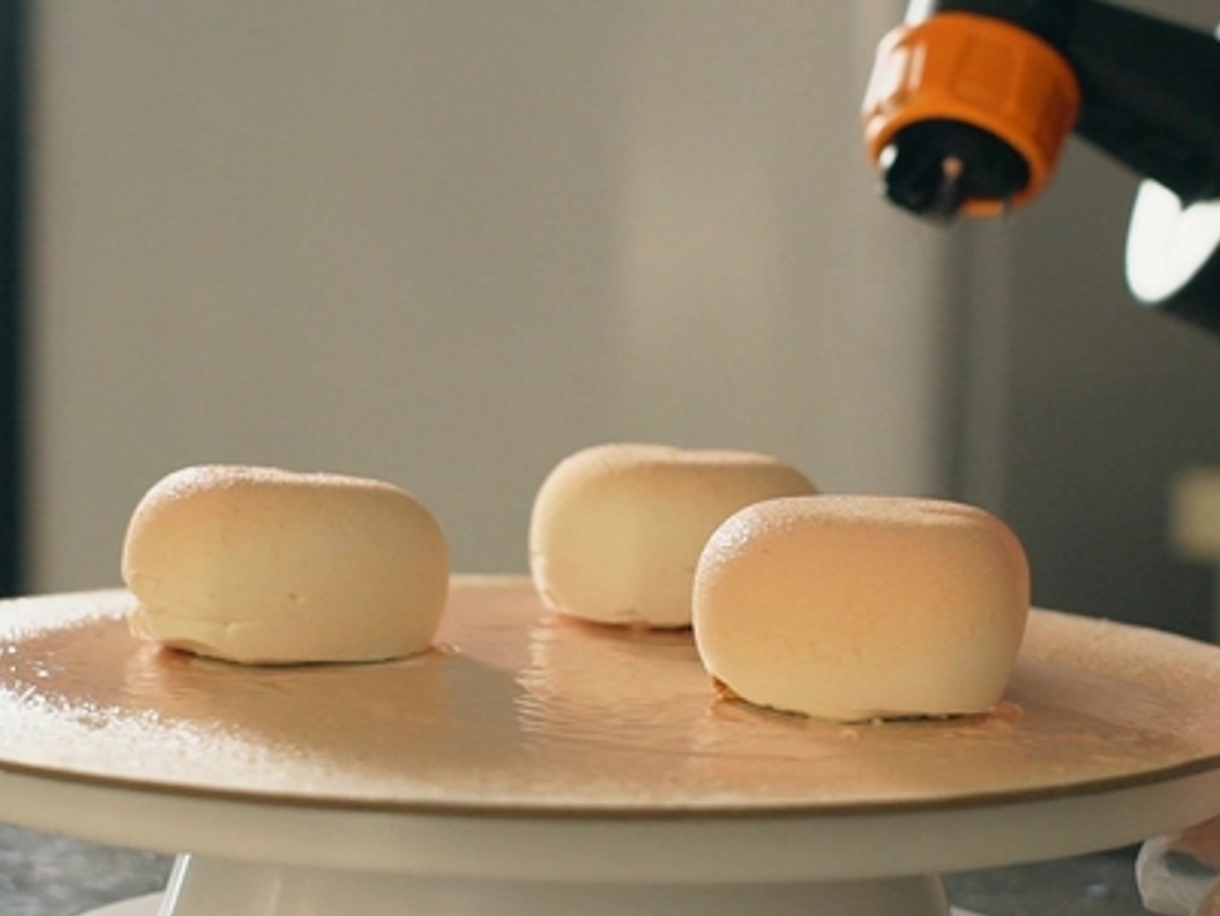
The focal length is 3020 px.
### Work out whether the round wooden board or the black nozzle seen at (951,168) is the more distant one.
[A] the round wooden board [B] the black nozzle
[B] the black nozzle

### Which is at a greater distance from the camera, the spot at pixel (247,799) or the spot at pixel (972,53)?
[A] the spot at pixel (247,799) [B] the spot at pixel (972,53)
[B] the spot at pixel (972,53)

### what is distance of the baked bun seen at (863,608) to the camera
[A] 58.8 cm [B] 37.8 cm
[A] 58.8 cm

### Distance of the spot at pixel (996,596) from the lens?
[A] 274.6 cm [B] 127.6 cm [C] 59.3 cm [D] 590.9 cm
[C] 59.3 cm

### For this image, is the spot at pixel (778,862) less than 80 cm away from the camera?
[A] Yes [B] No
[A] Yes

